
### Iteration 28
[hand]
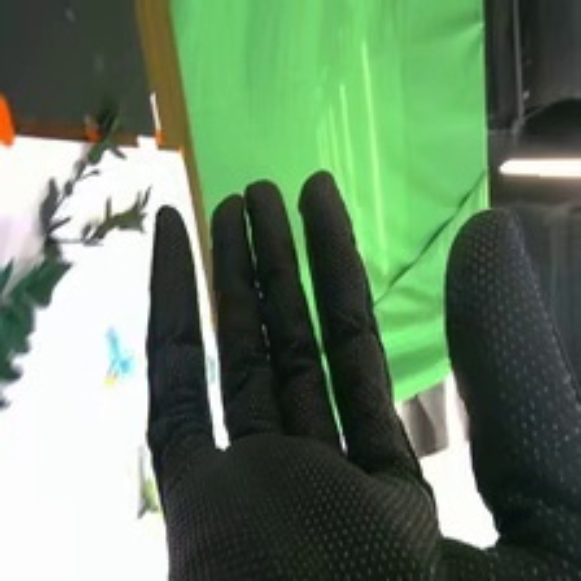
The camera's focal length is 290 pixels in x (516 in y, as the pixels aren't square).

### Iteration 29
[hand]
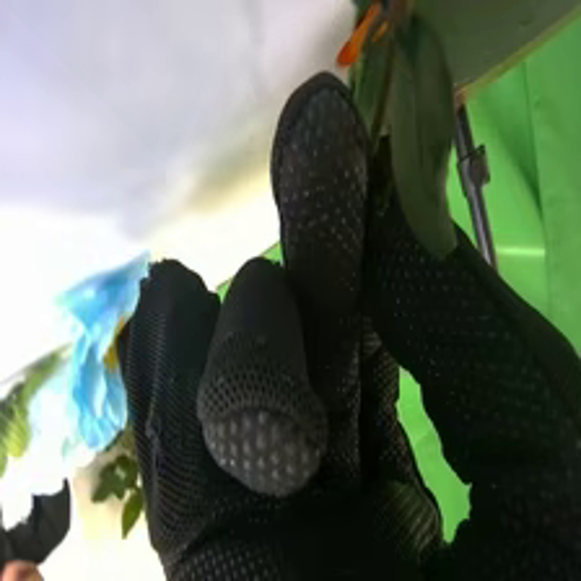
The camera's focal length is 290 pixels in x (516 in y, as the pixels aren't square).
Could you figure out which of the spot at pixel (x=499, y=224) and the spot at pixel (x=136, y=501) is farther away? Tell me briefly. Probably the spot at pixel (x=136, y=501).
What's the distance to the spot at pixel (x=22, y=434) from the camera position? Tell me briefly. The camera is 134 millimetres from the spot at pixel (x=22, y=434).
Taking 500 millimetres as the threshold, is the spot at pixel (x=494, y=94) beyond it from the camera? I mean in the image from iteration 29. yes
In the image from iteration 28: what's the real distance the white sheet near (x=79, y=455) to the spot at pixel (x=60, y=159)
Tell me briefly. Approximately 119 millimetres.
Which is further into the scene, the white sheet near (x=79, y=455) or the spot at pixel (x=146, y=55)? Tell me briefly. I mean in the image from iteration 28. The spot at pixel (x=146, y=55) is deeper.
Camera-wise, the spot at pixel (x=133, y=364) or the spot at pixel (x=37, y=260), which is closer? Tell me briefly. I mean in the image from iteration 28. I'd say the spot at pixel (x=37, y=260).
